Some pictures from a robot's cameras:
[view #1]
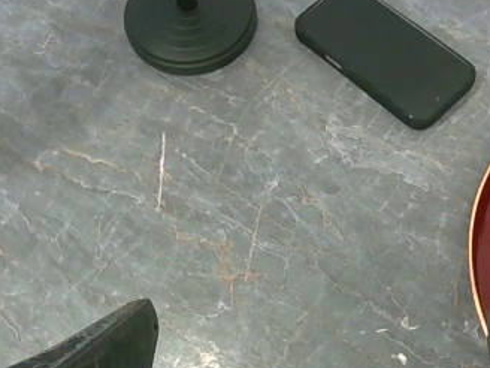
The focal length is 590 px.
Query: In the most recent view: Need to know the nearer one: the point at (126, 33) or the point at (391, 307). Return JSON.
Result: {"result": "point at (391, 307)"}
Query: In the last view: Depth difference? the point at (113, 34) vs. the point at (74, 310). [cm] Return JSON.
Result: {"result_cm": 11.6}
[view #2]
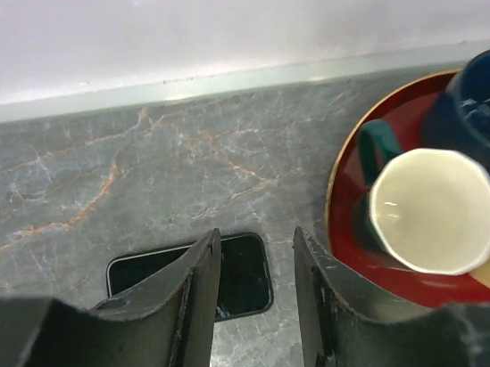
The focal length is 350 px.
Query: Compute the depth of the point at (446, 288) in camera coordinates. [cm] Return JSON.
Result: {"result_cm": 31.2}
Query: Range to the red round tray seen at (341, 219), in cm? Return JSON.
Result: {"result_cm": 32.4}
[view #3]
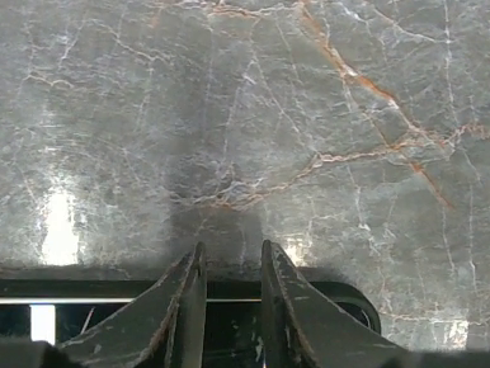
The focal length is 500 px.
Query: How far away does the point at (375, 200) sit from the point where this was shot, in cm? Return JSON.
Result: {"result_cm": 16.4}
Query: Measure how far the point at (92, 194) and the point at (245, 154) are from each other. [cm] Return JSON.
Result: {"result_cm": 4.9}
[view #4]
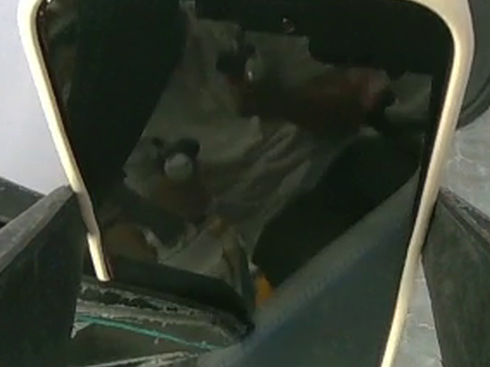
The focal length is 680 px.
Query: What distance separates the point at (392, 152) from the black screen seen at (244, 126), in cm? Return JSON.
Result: {"result_cm": 2.8}
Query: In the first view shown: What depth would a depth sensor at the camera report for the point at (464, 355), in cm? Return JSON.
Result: {"result_cm": 37.0}
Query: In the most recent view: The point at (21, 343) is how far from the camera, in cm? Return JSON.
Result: {"result_cm": 10.7}
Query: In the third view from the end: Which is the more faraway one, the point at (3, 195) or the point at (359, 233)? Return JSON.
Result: {"result": "point at (3, 195)"}
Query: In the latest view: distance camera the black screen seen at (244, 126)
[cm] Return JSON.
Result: {"result_cm": 12.5}
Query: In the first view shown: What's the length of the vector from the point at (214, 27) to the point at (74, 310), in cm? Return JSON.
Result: {"result_cm": 25.4}
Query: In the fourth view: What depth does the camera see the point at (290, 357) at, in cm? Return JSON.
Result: {"result_cm": 18.5}
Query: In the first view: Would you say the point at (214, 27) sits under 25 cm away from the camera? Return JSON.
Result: {"result": false}
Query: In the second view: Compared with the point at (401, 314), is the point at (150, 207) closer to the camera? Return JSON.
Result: {"result": false}
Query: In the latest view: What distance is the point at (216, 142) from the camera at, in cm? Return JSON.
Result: {"result_cm": 12.8}
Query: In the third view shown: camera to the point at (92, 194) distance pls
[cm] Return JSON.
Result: {"result_cm": 15.3}
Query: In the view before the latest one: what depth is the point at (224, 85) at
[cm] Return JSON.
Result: {"result_cm": 15.3}
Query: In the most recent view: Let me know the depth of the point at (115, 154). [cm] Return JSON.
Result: {"result_cm": 13.3}
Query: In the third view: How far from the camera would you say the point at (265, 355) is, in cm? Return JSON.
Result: {"result_cm": 14.8}
